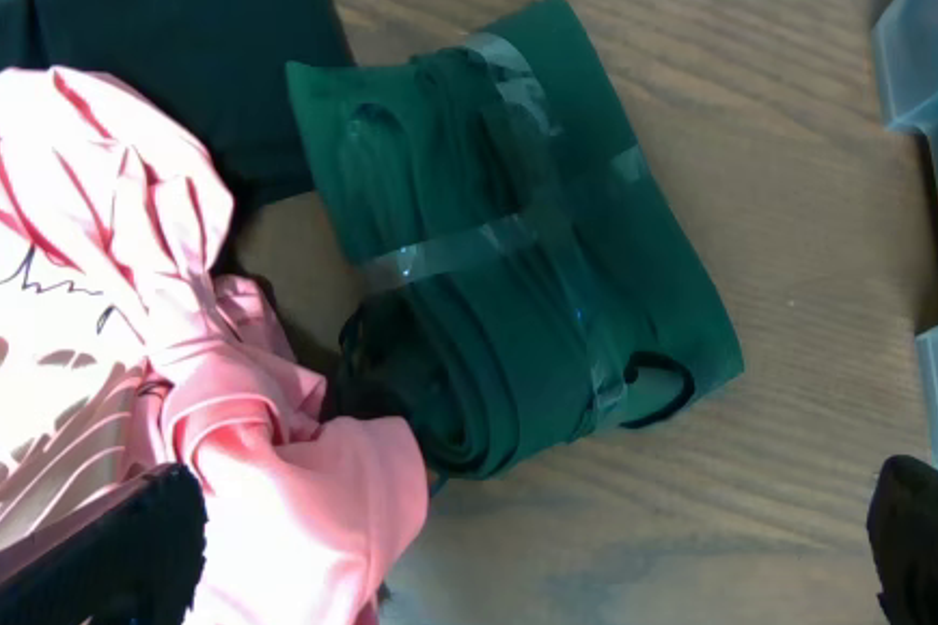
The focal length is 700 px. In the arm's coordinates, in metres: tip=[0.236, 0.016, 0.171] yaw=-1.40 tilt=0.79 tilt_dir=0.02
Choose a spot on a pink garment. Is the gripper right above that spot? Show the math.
Pink garment: pixel (50, 363)
Spot straight below the gripper: (449, 487)
Offset right in the picture ≈ -0.130 m
Offset up in the picture ≈ 0.036 m
Picture right, in the arm's axes = (cos(yaw), sin(yaw)) = (cos(-1.40), sin(-1.40)) = (0.170, -0.985)
Picture up, in the arm's axes = (-sin(yaw), cos(yaw)) = (0.985, 0.170)
Move = offset right * picture right + offset up * picture up = -0.130 * (0.170, -0.985) + 0.036 * (0.985, 0.170) = (0.013, 0.134) m
Target = tip + move = (0.236, 0.016) + (0.013, 0.134) = (0.249, 0.150) m
Length of the move = sqrt(0.013^2 + 0.134^2) = 0.135 m
Lined up (within 0.02 m)? 0.135 >= 0.02, so no
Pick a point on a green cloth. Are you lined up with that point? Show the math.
Green cloth: pixel (544, 332)
Spot straight below the gripper: (449, 487)
Offset right in the picture ≈ 0.029 m
Offset up in the picture ≈ 0.051 m
Picture right, in the arm's axes = (cos(yaw), sin(yaw)) = (cos(-1.40), sin(-1.40)) = (0.170, -0.985)
Picture up, in the arm's axes = (-sin(yaw), cos(yaw)) = (0.985, 0.170)
Move = offset right * picture right + offset up * picture up = 0.029 * (0.170, -0.985) + 0.051 * (0.985, 0.170) = (0.055, -0.020) m
Target = tip + move = (0.236, 0.016) + (0.055, -0.020) = (0.291, -0.004) m
Length of the move = sqrt(0.055^2 + (-0.020)^2) = 0.059 m
Lined up (within 0.02 m)? 0.059 >= 0.02, so no
